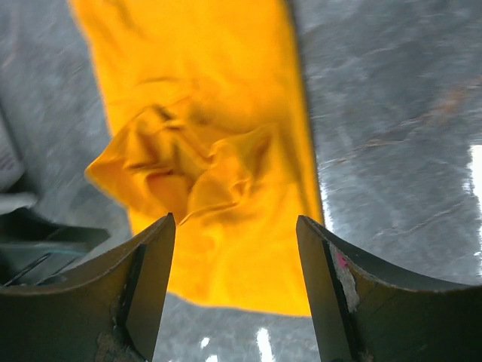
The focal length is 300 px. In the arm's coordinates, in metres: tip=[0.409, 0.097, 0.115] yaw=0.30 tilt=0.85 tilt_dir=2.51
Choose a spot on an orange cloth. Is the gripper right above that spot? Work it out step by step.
Orange cloth: at (209, 147)
Where the gripper would land: (305, 185)
Offset right in the image ≈ -0.082 m
Offset up in the image ≈ 0.026 m
Image right, in the arm's axes = (cos(yaw), sin(yaw)) = (cos(0.30), sin(0.30)) = (0.955, 0.296)
Image up, in the arm's axes = (-sin(yaw), cos(yaw)) = (-0.296, 0.955)
Move = offset right × image right + offset up × image up = -0.082 × (0.955, 0.296) + 0.026 × (-0.296, 0.955) = (-0.086, 0.001) m
New position = tip + move = (0.409, 0.097) + (-0.086, 0.001) = (0.323, 0.098) m
Distance to move = √((-0.086)² + 0.001²) = 0.086 m
Lined up (within 0.02 m)? 0.086 ≥ 0.02, so no
